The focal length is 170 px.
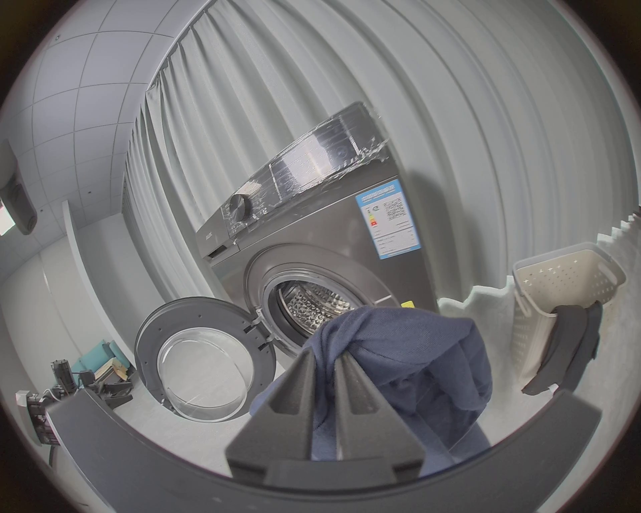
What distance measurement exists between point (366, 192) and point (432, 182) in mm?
598

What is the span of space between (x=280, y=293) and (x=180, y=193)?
1.389 metres

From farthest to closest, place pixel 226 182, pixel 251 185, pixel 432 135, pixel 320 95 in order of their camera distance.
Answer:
pixel 226 182 > pixel 320 95 > pixel 432 135 > pixel 251 185

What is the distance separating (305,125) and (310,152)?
2.146 feet

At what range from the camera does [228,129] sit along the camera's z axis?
0.850m

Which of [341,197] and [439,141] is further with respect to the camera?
[439,141]

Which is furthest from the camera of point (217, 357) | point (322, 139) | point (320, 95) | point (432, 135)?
point (320, 95)

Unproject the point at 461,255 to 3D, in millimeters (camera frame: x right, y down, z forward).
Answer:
(671, 0, 692)

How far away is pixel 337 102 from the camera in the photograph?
0.617 meters

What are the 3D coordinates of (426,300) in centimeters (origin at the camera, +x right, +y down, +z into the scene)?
(18.6, 8.0, 27.4)

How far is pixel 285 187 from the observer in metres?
0.286

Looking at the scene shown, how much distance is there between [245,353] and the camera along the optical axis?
0.472 meters

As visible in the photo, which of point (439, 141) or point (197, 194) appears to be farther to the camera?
point (197, 194)

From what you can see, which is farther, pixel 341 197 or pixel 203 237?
pixel 203 237

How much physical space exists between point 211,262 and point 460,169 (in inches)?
41.85

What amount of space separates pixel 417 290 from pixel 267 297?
1.201ft

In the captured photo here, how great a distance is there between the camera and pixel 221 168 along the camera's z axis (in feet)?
3.246

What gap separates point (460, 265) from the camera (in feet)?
2.304

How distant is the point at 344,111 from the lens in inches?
8.15

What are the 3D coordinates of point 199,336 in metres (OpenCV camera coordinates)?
(-0.352, 0.233, 0.410)

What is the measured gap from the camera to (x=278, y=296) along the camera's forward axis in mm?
540

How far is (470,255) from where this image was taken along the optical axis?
28.53 inches

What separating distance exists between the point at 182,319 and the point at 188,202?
4.066ft
